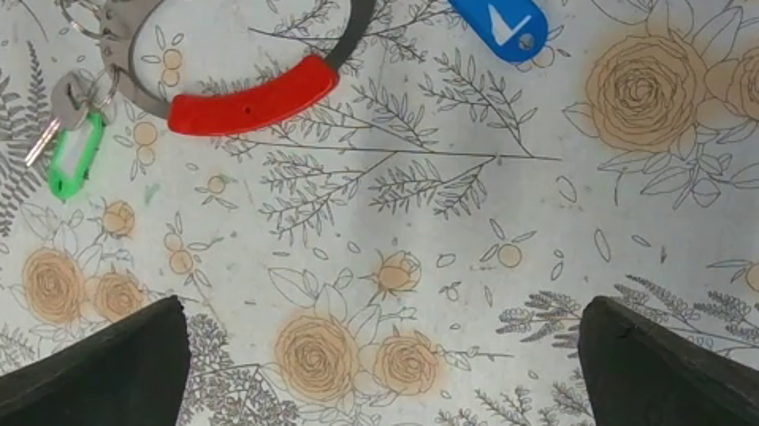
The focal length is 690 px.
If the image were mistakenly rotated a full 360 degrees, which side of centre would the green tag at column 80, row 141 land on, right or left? left
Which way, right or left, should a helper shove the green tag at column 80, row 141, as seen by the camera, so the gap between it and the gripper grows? left
